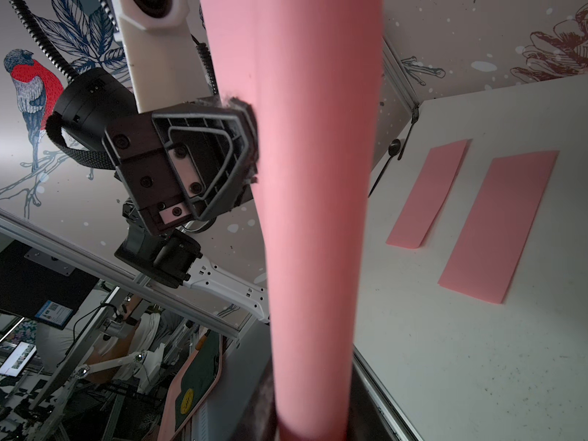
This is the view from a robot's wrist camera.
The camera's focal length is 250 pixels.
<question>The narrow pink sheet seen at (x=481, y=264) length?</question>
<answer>29.8 centimeters</answer>
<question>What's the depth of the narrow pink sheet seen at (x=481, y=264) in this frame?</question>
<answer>44.3 centimeters</answer>
